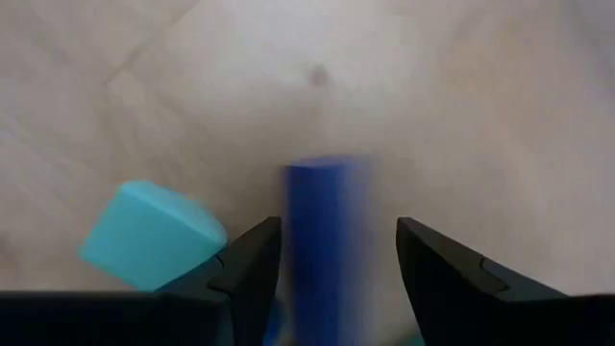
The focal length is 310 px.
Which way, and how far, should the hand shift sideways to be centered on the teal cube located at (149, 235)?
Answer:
Left by 2.4 in
